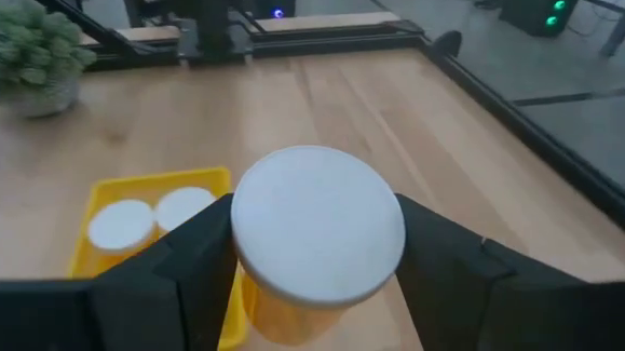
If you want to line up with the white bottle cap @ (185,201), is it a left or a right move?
Left
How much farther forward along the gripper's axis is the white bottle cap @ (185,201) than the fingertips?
136 mm
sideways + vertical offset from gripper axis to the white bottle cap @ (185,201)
Left: 80 mm / down: 68 mm
